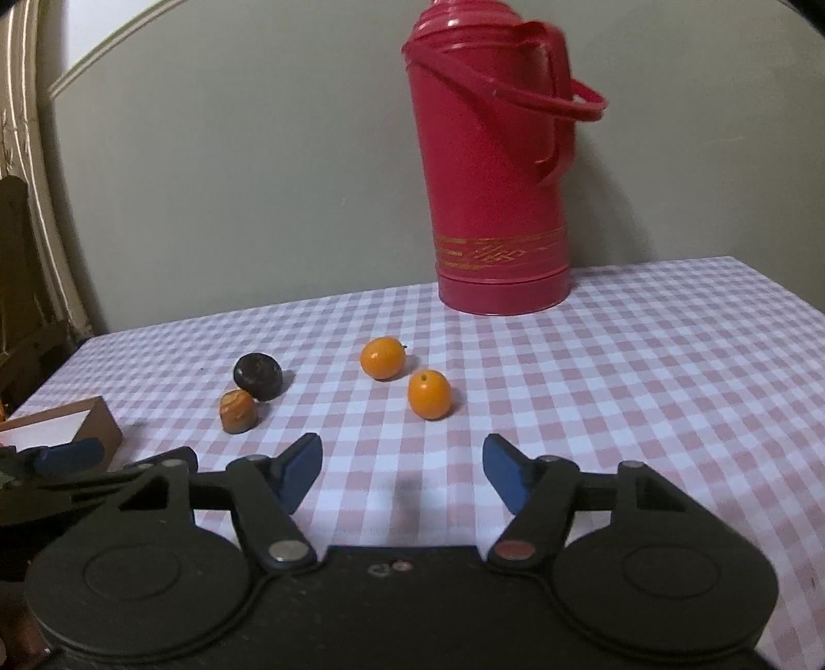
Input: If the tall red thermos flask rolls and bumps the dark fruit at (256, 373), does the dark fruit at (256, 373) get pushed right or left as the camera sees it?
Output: Left.
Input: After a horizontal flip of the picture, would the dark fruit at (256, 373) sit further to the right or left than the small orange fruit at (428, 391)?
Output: Right.
